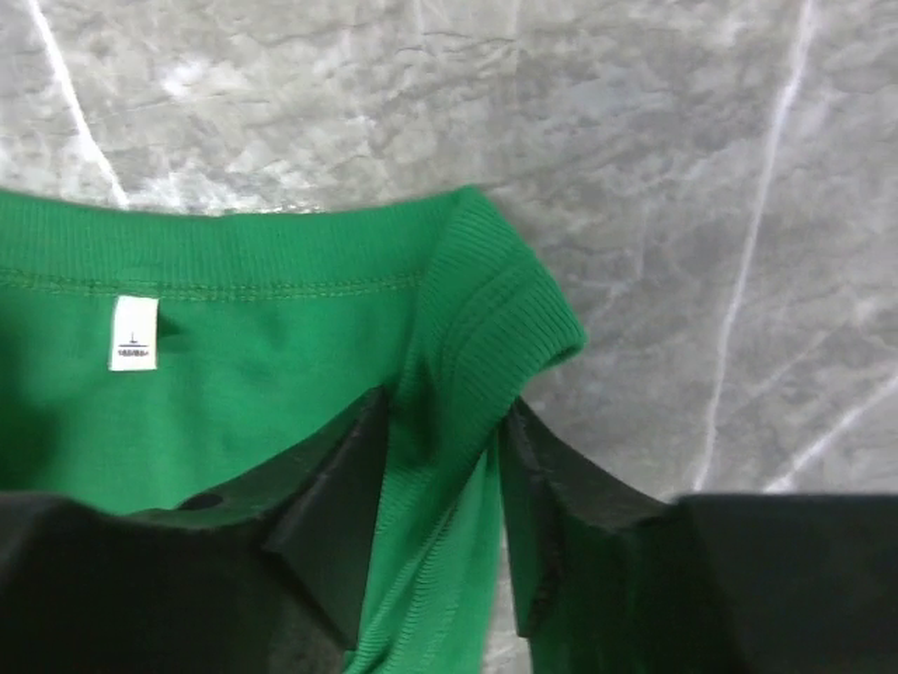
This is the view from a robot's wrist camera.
Operator: Starting from the centre of the picture, which direction leads away from the small white tag at (132, 351), right or left?
a. right
b. left
Robot: a
Operator: If the green cloth at (291, 312) were knocked straight sideways toward the closer of the photo's left and right edges, which edge would it head for, left or right?
a. left
b. right
Robot: a
Operator: If you ran np.flipud on the photo, which side would the green cloth at (291, 312) appear on, left or right?
a. right
b. left
Robot: b
Operator: If I tell the robot to shift its gripper leftward in the camera frame, will that help it reach the small white tag at (132, 351)?
a. no
b. yes
Robot: b
